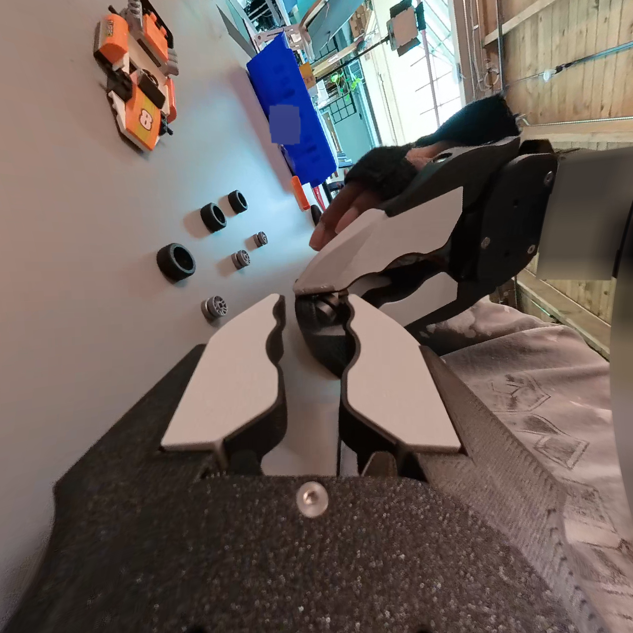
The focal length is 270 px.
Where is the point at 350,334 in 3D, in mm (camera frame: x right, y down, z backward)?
(13, 7, -100)

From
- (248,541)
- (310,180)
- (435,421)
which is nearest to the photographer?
(248,541)

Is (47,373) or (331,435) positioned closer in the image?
(47,373)

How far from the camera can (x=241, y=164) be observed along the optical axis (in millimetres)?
331

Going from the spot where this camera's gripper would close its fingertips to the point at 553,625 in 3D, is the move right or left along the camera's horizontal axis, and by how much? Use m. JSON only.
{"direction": "right", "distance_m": 0.034}

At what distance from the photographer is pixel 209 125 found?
28.1 centimetres

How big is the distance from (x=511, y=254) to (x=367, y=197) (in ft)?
0.305

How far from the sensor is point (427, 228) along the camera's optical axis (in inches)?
5.09

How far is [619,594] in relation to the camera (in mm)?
174

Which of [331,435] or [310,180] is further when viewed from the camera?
[310,180]

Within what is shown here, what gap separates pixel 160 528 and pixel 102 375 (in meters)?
0.086

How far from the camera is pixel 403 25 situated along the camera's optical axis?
7.595ft

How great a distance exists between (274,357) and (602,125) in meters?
4.277

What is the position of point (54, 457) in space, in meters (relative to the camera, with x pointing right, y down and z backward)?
(-0.084, 0.045, -0.085)

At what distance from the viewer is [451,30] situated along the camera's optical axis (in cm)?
383.4

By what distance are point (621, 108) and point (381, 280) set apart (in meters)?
4.266

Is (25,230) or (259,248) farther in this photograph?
(259,248)

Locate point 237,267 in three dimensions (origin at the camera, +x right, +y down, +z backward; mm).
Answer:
(-70, -43, -233)

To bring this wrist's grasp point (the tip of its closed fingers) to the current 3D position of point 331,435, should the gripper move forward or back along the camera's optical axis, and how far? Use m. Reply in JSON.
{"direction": "forward", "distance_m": 0.170}

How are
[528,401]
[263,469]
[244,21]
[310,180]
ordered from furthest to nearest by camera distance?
1. [244,21]
2. [310,180]
3. [528,401]
4. [263,469]

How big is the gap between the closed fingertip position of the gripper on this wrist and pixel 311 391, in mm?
184

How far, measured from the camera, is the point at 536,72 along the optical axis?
11.064ft

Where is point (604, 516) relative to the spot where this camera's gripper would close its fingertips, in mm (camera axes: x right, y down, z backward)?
(217, 159, -55)

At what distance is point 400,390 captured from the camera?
7.6 cm

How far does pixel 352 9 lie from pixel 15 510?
1.423 metres

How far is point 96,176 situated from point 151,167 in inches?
1.89

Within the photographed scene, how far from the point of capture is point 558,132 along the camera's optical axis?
301.0 cm
